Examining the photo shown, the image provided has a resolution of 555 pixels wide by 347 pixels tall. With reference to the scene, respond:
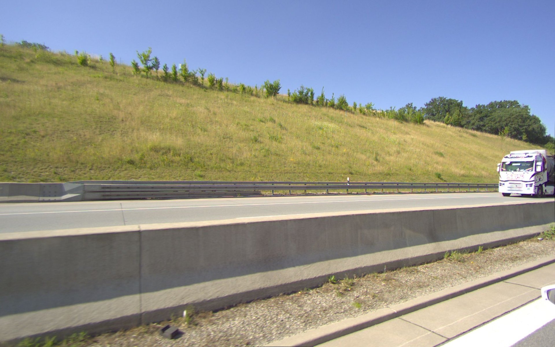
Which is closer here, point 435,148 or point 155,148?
point 155,148

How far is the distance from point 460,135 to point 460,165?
34.8 meters

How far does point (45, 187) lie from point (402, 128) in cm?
5779

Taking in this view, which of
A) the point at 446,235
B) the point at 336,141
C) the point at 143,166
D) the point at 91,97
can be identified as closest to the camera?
the point at 446,235

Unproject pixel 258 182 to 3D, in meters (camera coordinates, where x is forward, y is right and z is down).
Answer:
(20.11, -1.48, 0.43)

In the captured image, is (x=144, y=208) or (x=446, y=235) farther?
(x=144, y=208)

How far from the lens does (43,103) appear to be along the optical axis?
21.9 metres

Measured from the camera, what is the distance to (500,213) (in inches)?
266

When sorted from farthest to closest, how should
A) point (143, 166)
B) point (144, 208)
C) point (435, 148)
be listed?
point (435, 148) → point (143, 166) → point (144, 208)

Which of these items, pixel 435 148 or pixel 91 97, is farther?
pixel 435 148

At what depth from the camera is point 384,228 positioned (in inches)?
185

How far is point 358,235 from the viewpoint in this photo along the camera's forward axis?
14.3 feet

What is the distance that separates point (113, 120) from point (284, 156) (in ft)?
46.9

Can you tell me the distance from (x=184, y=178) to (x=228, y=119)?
1595 centimetres

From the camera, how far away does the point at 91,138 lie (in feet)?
63.0

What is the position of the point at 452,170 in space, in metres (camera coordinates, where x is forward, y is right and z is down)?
(37.99, 23.13, -0.68)

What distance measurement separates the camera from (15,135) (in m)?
16.9

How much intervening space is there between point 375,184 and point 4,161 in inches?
942

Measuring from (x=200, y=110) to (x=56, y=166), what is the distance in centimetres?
1649

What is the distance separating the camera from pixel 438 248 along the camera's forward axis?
5.11m

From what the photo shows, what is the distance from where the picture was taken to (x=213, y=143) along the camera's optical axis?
23.7 metres

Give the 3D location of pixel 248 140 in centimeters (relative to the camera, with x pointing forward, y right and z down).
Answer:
(2645, -291, -312)

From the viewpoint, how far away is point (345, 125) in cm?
4466
